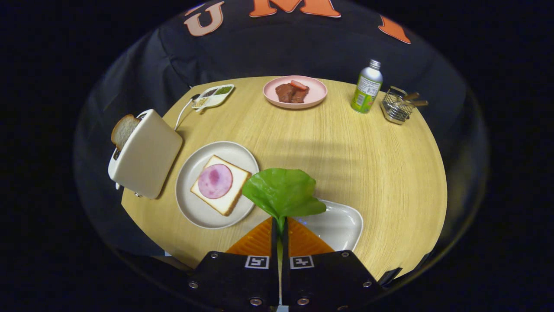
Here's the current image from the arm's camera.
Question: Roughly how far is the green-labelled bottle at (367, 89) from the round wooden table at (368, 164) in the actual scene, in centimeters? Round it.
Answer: They're about 22 cm apart.

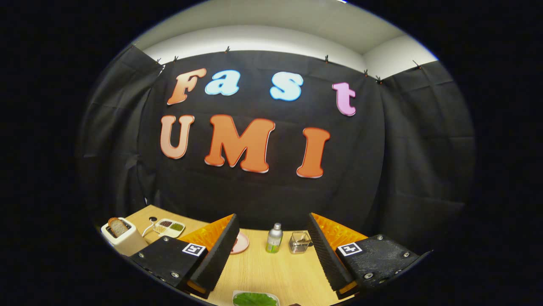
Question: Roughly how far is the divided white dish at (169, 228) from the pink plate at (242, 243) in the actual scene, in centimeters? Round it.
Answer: They're about 38 cm apart.

